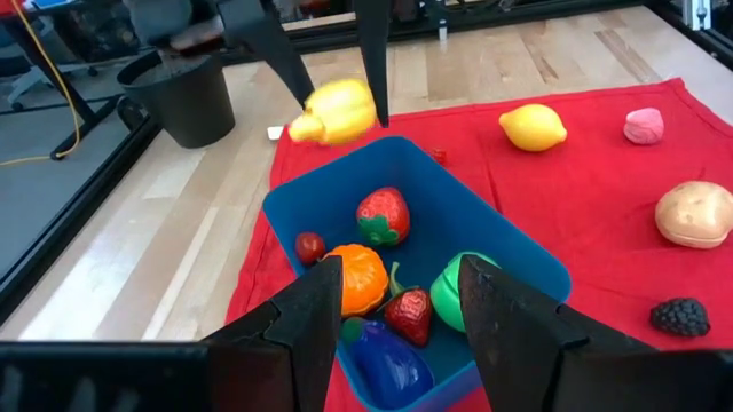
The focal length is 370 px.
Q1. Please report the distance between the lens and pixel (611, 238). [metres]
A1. Approximately 0.276 metres.

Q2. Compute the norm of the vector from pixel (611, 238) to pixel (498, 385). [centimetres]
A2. Around 24.9 centimetres.

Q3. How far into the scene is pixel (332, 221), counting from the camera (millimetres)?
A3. Around 323 millimetres.

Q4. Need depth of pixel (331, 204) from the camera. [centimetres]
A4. It's 31.4 centimetres away.

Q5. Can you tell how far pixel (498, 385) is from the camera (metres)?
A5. About 0.081 metres.

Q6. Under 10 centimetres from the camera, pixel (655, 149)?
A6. No.

